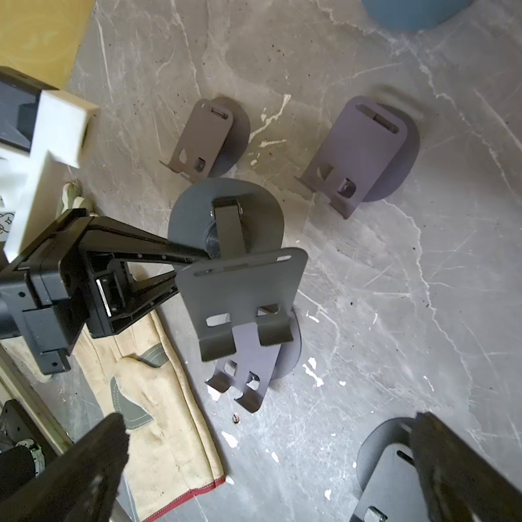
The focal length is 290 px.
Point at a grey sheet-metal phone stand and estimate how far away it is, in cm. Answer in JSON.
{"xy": [363, 160], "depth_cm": 24.5}
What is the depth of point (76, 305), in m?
0.157
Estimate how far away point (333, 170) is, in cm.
26.0
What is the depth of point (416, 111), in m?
0.254
